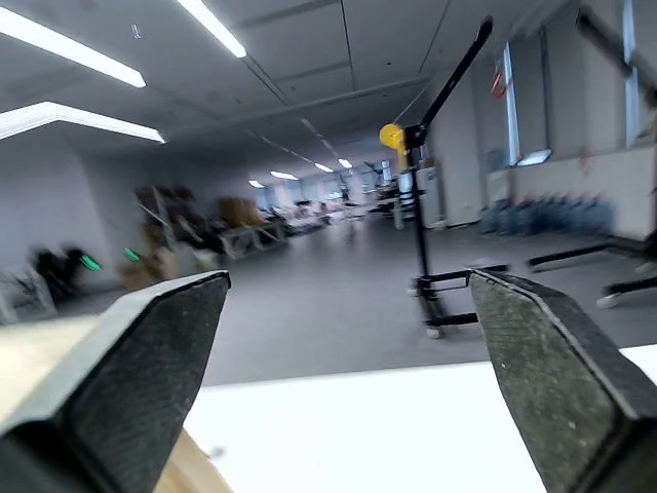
Prompt: Could you check which is nearer to the camera, pixel (413,389) or pixel (366,444)?
(a) pixel (413,389)
(b) pixel (366,444)
Response: (b)

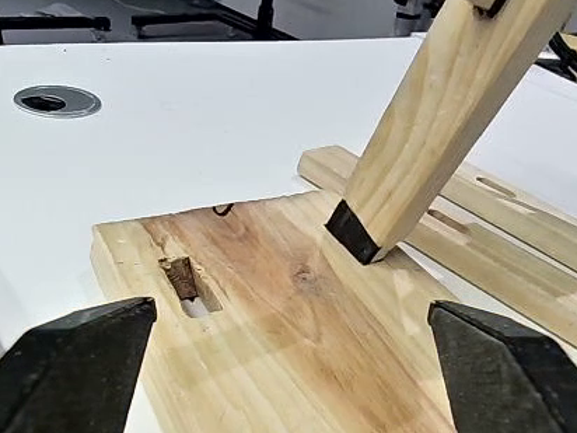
Prompt: Could you check which is nearer to the camera, pixel (56,286) or the board at (318,384)?
(a) the board at (318,384)
(b) pixel (56,286)
Response: (a)

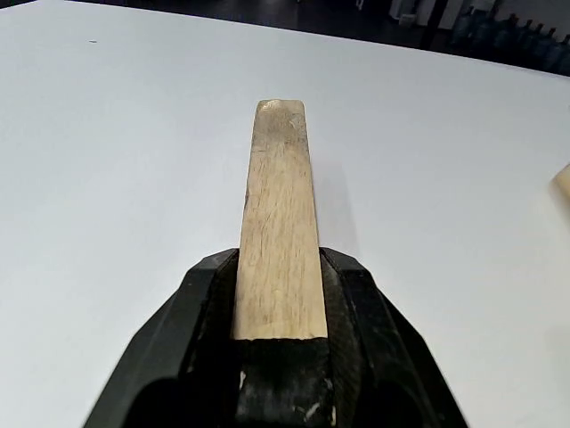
Prompt: Could you check which is nearer to the camera, pixel (327,371) or pixel (325,249)?
(a) pixel (327,371)
(b) pixel (325,249)
Response: (a)

